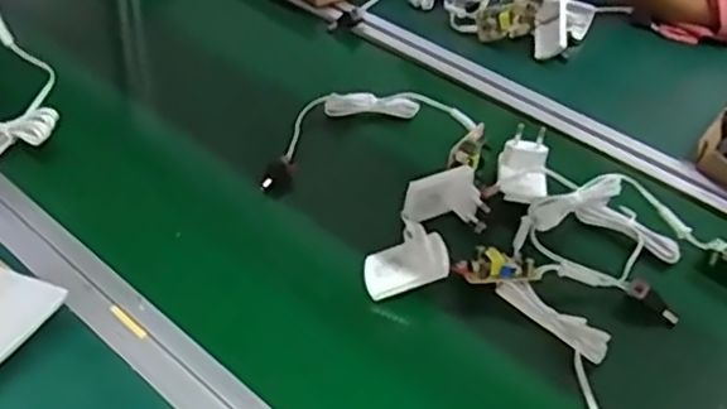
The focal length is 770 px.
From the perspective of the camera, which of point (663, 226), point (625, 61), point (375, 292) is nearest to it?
point (375, 292)

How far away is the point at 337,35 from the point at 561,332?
47.3 cm

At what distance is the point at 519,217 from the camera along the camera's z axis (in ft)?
2.035

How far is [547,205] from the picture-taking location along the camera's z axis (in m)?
0.612

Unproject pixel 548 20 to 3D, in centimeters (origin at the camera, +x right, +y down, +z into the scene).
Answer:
(20.0, -19.9, 83.6)

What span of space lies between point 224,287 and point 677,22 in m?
0.630

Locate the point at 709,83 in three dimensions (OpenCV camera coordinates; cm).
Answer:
(44.1, -15.3, 98.2)

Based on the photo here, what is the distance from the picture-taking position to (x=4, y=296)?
47.4cm

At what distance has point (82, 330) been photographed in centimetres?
48.1

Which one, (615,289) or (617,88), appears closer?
(615,289)

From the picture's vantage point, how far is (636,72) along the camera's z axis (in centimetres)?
100.9

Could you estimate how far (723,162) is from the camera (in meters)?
0.682

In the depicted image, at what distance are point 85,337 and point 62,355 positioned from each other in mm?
17

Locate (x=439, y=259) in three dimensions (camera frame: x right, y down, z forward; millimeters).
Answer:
(53, 38, 540)

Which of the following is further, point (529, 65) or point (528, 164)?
point (529, 65)

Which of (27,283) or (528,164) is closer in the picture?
(27,283)

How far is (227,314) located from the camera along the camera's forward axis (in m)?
0.665

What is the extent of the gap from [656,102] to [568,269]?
54.0 centimetres

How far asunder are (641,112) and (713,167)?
35.0 centimetres

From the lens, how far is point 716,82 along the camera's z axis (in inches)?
38.51

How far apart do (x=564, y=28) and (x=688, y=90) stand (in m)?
0.270

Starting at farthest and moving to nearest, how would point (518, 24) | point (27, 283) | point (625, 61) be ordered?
point (625, 61)
point (518, 24)
point (27, 283)

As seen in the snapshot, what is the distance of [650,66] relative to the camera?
1001 millimetres
